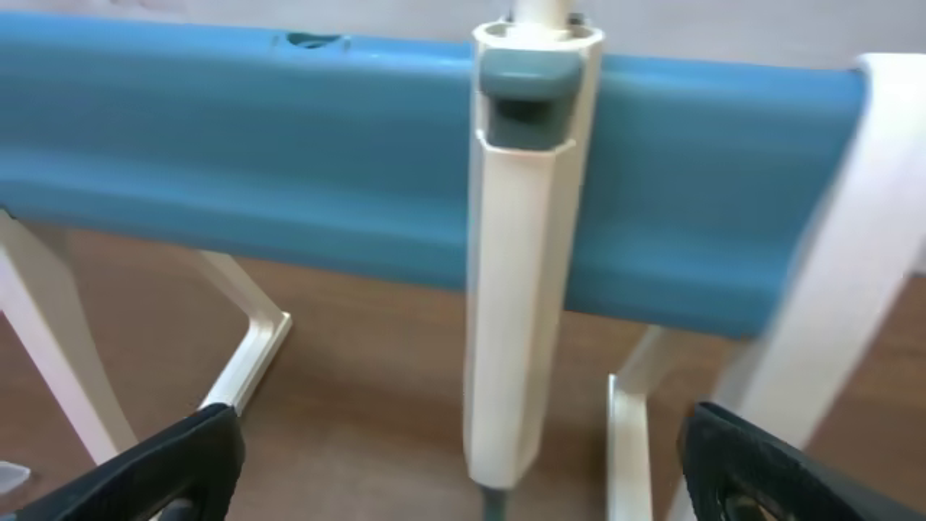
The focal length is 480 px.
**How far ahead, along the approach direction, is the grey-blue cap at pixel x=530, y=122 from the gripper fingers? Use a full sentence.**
The forward offset of the grey-blue cap at pixel x=530, y=122 from the gripper's fingertips along the tool axis is 2.6 centimetres.

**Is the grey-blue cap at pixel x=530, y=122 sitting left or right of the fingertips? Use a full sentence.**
To reach the grey-blue cap at pixel x=530, y=122, the hand has to go right.

